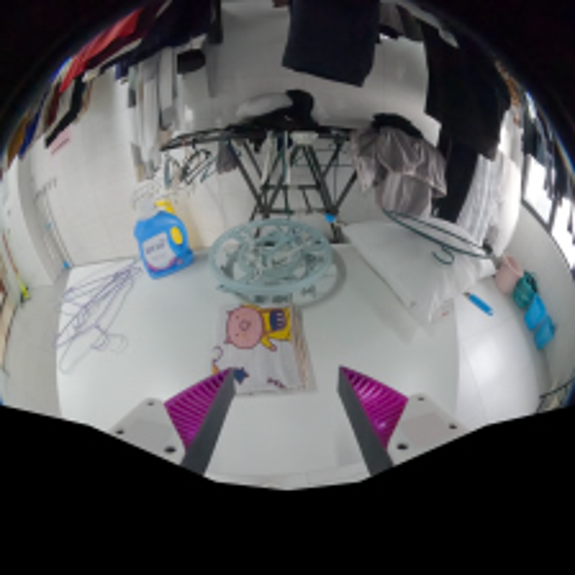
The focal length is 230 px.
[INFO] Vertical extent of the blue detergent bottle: 20.9 cm
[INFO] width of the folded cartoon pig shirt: 17.5 cm
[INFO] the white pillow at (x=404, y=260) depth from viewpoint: 48.4 cm
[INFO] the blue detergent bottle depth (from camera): 51.2 cm
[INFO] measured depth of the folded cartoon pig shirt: 43.0 cm
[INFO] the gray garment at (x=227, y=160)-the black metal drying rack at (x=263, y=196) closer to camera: the gray garment
